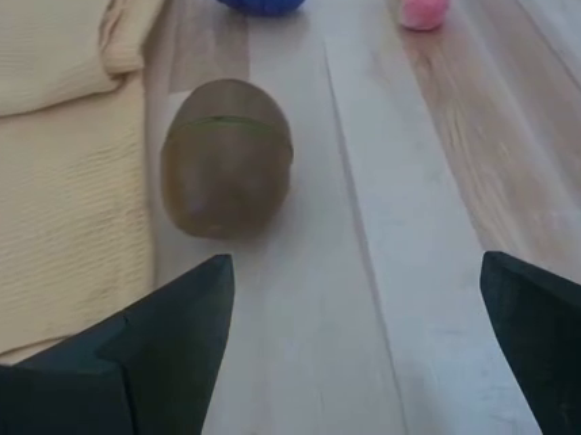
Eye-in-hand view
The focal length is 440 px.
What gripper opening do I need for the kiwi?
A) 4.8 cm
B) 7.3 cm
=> A) 4.8 cm
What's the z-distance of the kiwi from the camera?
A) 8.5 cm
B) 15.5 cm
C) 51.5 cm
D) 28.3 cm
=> B) 15.5 cm
